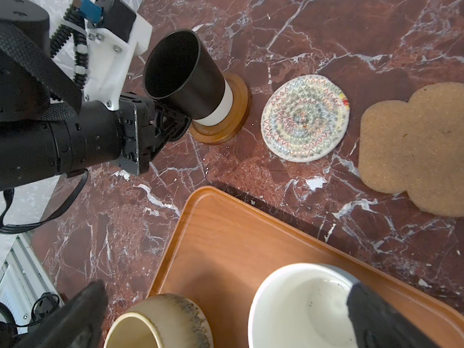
Give the along-axis distance from the fingertip plane to the beige woven coaster located at (304,117).
1. 78 cm
2. 42 cm
3. 147 cm
4. 22 cm

4.

Ignoring left-right and up-down, how far ahead of the fingers along the approach axis is the round wooden coaster located at (225,123)?
1. 41 cm
2. 27 cm

2.

Guess how far the cork flower-shaped coaster located at (445,149) is from the lens.
1. 89 cm
2. 44 cm
3. 22 cm
4. 178 cm

3.

